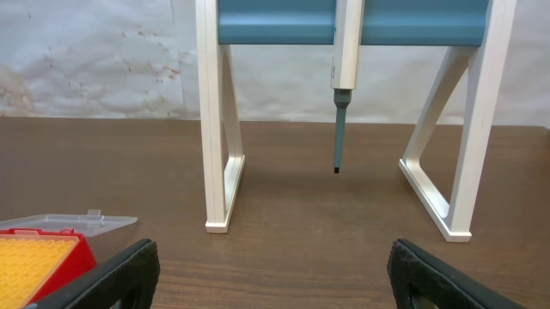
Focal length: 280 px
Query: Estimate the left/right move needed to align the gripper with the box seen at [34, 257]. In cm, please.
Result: left: 20.7
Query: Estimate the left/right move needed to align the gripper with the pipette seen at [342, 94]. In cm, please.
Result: right: 6.4
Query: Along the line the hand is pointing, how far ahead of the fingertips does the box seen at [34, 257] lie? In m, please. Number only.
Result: 0.093
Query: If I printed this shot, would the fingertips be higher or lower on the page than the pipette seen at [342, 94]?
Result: lower
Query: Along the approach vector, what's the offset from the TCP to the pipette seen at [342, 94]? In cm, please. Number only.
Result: 20.2
